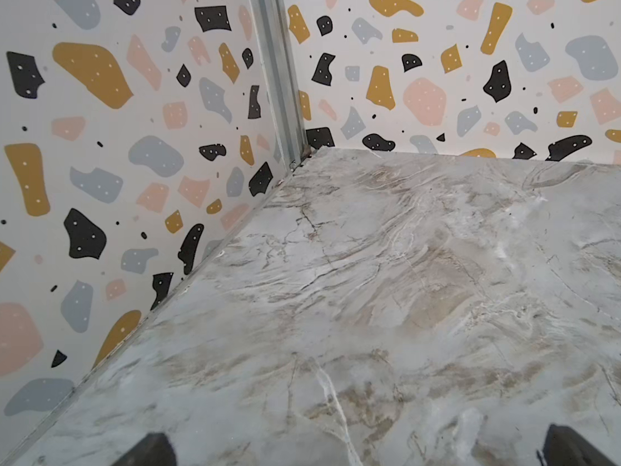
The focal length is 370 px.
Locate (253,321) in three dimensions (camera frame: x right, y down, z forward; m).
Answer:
(-0.042, 0.065, 0.303)

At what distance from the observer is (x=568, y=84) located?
399 mm

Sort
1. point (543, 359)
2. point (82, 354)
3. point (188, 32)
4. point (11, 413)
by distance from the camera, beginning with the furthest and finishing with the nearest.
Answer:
point (188, 32)
point (82, 354)
point (11, 413)
point (543, 359)

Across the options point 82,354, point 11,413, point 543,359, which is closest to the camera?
point 543,359

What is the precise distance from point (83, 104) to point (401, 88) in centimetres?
35.0

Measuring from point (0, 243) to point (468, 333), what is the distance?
1.089 ft

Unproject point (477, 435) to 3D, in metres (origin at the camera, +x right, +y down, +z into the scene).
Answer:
(0.094, 0.106, 0.197)

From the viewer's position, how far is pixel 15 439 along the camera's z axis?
311 mm

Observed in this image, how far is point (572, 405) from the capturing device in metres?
0.198

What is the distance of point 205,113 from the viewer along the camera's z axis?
44.6cm

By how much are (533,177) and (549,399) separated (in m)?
0.274

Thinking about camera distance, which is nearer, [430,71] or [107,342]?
[107,342]

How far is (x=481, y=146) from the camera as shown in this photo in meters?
0.479

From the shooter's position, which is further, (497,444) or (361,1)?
(361,1)

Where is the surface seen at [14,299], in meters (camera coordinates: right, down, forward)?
(-0.210, 0.045, 0.302)

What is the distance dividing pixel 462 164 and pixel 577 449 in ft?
1.375

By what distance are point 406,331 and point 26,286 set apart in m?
0.282

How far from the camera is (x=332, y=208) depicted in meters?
0.420

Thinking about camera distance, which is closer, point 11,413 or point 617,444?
point 617,444

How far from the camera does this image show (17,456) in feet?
0.828

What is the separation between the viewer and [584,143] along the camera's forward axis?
42.1 centimetres

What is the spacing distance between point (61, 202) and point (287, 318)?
197 millimetres

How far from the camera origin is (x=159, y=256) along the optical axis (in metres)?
0.411
